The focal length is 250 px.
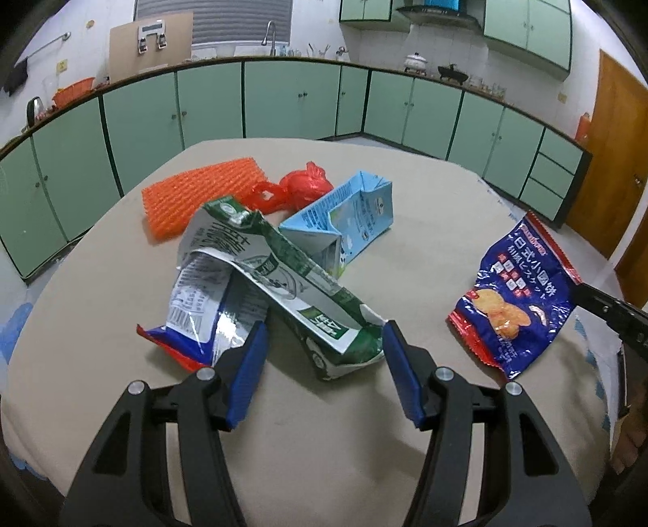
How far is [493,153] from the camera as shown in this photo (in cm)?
155.7

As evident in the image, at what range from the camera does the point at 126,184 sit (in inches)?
39.94

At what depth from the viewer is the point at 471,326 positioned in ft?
0.48

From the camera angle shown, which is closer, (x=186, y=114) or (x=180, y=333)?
(x=180, y=333)

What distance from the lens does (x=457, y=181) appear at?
1.126ft

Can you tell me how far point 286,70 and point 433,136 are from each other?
1368 millimetres

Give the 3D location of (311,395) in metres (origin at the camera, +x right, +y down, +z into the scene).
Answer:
(-0.008, 0.068, 0.119)

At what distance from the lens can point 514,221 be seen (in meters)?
0.27

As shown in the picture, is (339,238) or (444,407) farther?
(339,238)

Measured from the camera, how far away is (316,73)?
152.3cm

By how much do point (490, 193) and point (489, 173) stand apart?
188.1 cm

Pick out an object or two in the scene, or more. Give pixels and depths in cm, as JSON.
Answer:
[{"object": "red plastic bag", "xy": [300, 187], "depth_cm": 20.1}, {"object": "silver-and-blue foil wrapper", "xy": [203, 324], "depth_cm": 12.7}, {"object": "orange bristly mat", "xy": [199, 195], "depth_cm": 21.2}, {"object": "crushed green-and-white milk carton", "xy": [300, 292], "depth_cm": 14.1}, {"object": "light blue carton", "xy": [344, 215], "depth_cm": 18.3}, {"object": "beige table", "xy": [324, 438], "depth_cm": 10.2}]

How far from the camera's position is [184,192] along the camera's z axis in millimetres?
208

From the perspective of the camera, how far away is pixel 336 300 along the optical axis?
5.53 inches

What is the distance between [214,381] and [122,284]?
16.3 cm

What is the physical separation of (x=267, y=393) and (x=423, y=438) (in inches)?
3.43

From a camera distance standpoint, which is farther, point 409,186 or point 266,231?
point 409,186

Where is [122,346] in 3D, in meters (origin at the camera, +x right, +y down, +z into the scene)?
(-0.138, 0.055, 0.121)
